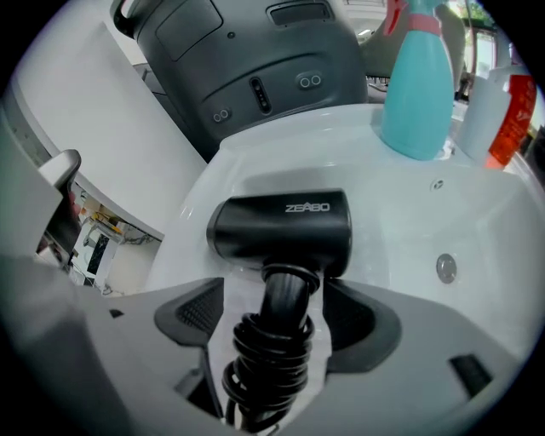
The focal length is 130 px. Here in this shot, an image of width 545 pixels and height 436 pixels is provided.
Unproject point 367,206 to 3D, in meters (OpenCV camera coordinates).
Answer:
(0.093, -0.009, 0.109)

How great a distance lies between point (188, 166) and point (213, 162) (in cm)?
16.2

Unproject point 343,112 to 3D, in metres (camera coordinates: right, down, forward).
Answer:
(0.105, -0.152, 0.144)

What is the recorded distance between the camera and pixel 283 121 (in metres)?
0.185

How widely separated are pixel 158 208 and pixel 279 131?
29.2 centimetres

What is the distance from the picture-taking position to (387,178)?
4.14 inches

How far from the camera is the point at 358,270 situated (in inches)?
3.77

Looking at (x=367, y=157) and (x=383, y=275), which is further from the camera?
(x=367, y=157)

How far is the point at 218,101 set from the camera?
0.237 m

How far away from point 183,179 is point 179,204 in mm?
68

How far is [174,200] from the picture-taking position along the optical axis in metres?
0.266

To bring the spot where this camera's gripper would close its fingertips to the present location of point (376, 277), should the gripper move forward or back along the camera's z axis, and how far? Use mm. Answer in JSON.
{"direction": "back", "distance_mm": 20}

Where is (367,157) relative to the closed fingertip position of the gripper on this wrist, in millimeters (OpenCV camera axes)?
(117, -120, 15)

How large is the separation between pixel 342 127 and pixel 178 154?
1.178 feet

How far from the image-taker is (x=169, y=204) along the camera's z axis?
0.253m

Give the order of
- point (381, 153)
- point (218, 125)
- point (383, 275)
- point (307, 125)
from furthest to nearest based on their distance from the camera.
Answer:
point (218, 125)
point (307, 125)
point (381, 153)
point (383, 275)

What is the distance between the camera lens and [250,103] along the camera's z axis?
24.2cm

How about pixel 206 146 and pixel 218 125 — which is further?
pixel 206 146

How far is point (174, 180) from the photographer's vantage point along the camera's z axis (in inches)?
10.33

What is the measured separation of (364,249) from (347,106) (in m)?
0.200

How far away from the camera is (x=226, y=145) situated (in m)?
0.223

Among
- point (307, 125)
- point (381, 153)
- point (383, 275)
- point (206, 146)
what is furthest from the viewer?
point (206, 146)

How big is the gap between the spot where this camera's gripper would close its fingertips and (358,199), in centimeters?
11.7

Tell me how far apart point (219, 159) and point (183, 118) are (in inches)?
10.49

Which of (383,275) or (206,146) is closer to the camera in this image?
(383,275)

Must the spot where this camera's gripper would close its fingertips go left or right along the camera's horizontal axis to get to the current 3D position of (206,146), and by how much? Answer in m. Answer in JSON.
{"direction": "left", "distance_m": 0.204}

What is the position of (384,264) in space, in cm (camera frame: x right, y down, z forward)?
(9.8, 4.2, 8.7)
